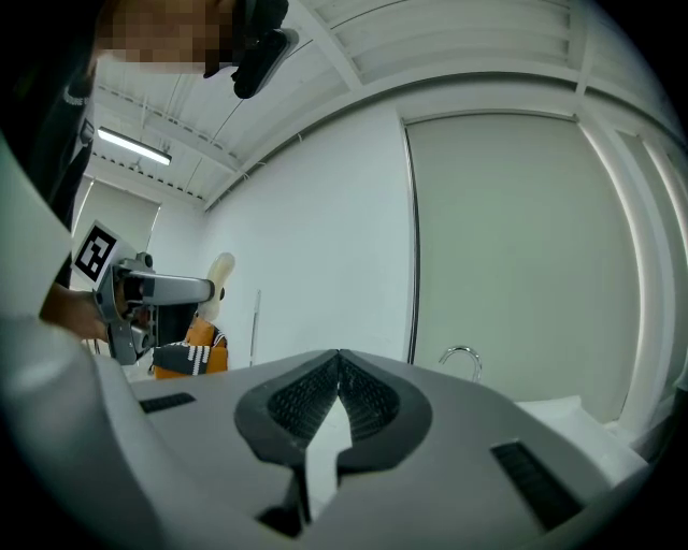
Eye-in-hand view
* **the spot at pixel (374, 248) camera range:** 0.750 m
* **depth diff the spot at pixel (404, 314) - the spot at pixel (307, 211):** -0.440 m
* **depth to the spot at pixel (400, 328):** 0.615 m
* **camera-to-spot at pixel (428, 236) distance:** 0.789 m
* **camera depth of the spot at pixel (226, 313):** 1.418 m
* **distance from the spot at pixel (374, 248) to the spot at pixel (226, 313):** 1.580 m
